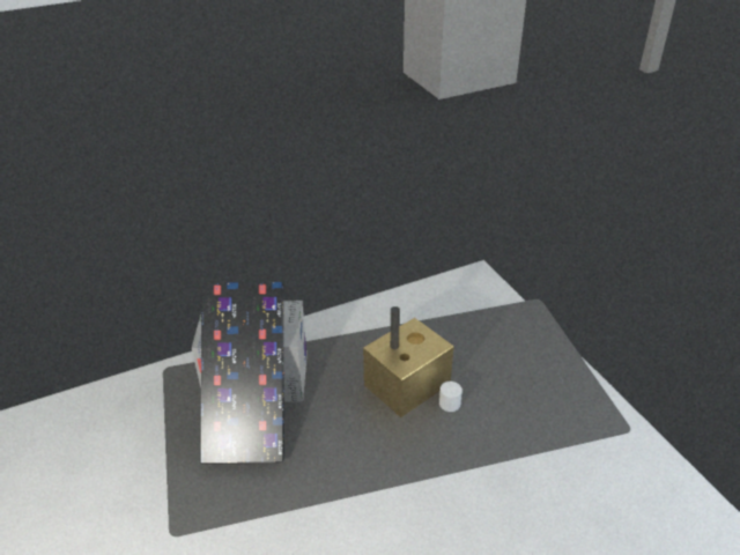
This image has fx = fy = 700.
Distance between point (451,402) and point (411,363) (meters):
0.07
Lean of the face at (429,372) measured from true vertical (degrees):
0
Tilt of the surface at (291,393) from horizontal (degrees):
90
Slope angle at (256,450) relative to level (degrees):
47
